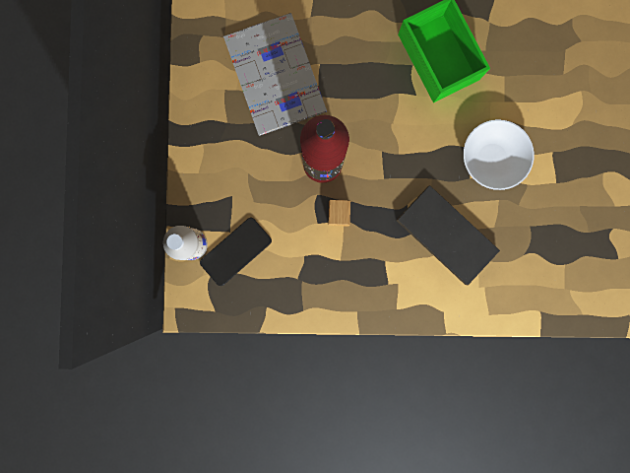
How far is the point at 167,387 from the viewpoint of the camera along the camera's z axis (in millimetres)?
1760

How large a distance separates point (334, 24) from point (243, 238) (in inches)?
20.62

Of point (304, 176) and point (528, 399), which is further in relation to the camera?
point (528, 399)

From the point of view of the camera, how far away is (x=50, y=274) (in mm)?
1777

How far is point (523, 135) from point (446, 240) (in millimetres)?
281

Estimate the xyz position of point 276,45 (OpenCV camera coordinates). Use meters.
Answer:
(-0.086, -0.423, 1.178)

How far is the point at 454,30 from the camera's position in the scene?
3.855 feet

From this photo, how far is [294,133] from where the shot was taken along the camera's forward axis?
1.182 m

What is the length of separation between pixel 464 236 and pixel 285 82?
51.6 cm

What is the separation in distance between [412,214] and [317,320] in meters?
0.311

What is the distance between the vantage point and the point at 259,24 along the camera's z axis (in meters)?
1.180

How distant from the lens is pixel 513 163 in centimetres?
117.1

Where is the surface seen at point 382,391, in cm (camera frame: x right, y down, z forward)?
(22.4, 51.5, 176.0)

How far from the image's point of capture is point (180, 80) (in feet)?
3.894

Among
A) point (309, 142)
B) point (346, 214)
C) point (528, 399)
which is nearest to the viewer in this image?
point (309, 142)

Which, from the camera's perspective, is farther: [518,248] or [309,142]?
[518,248]

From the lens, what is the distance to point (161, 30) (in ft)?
4.136

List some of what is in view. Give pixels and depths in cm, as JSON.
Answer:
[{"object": "bottle", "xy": [324, 148], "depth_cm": 90.8}, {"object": "book", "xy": [275, 74], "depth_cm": 117.5}]
